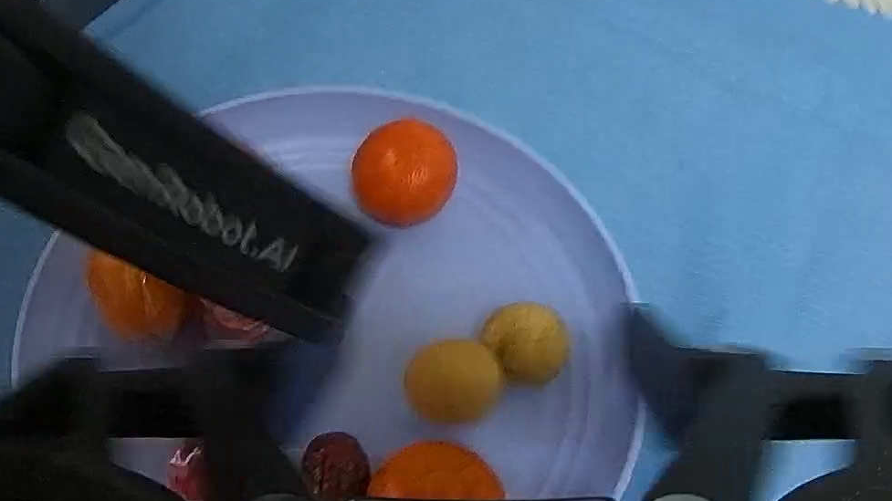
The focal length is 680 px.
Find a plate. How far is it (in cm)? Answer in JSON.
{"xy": [516, 232], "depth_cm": 23.7}
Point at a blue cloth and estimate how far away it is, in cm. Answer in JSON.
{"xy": [810, 178], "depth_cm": 27.9}
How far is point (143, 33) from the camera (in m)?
0.287
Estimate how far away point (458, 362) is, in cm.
18.6
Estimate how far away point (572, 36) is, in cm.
32.7
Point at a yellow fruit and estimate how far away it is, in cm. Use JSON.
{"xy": [526, 334], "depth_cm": 20.1}
